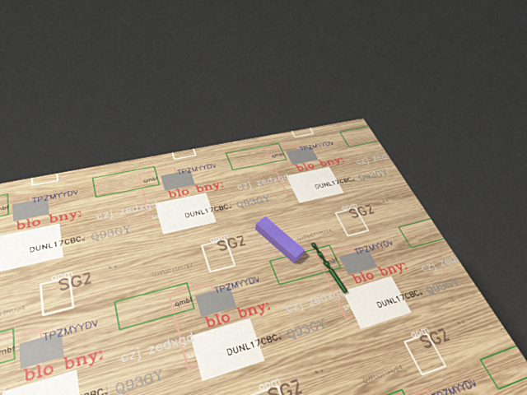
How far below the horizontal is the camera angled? About 52°
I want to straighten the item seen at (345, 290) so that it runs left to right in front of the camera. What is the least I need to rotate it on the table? About 61°
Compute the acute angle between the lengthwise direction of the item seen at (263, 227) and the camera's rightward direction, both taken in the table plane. About 44°
